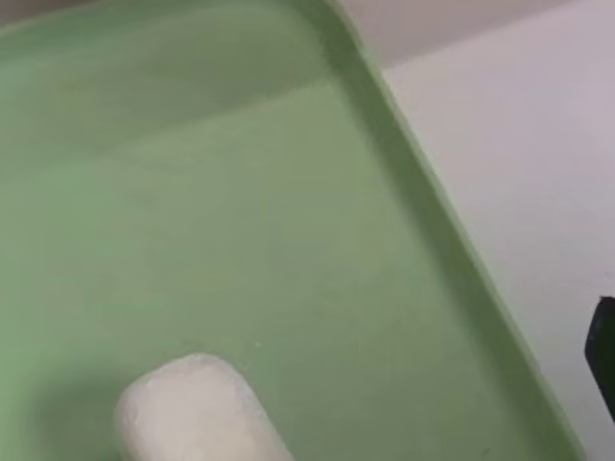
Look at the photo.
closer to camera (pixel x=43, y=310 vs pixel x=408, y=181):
pixel x=43, y=310
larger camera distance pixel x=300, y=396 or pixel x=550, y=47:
pixel x=550, y=47
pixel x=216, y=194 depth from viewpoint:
261 millimetres
